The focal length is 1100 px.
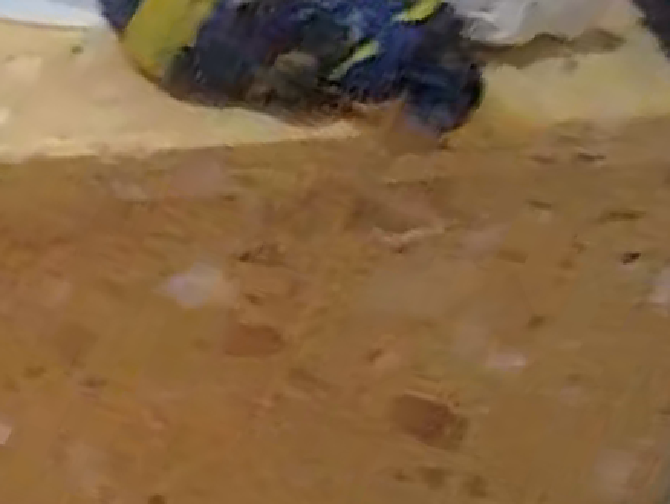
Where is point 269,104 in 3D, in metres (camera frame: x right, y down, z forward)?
(-0.026, -0.058, 0.443)

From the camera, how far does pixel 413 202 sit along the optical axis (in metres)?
0.475

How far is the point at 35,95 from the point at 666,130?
0.855 feet

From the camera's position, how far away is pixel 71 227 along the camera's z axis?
0.470m

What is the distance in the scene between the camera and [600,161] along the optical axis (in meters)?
0.468

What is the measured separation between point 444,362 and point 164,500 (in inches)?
6.81

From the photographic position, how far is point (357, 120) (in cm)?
43.3

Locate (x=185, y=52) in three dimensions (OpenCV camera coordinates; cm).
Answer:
(-6.0, -7.9, 44.6)

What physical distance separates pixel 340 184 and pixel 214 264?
0.075m

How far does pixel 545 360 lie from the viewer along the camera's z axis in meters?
0.568

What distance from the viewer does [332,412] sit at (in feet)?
1.891

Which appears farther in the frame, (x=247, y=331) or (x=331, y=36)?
(x=247, y=331)

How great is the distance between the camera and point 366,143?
17.26 inches

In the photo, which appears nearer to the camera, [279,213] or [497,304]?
[279,213]

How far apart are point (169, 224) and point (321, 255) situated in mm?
71

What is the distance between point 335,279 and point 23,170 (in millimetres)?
152

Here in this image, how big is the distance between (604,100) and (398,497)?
0.874ft

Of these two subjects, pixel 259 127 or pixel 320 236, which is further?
pixel 320 236

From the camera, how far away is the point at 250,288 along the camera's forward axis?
1.676ft

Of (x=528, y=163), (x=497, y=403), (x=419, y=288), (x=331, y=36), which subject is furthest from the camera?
(x=497, y=403)

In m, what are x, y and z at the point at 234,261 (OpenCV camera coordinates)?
(-0.045, 0.004, 0.495)

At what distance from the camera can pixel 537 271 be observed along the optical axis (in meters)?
0.522

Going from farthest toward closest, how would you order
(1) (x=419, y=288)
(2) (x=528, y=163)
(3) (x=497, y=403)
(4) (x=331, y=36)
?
(3) (x=497, y=403), (1) (x=419, y=288), (2) (x=528, y=163), (4) (x=331, y=36)
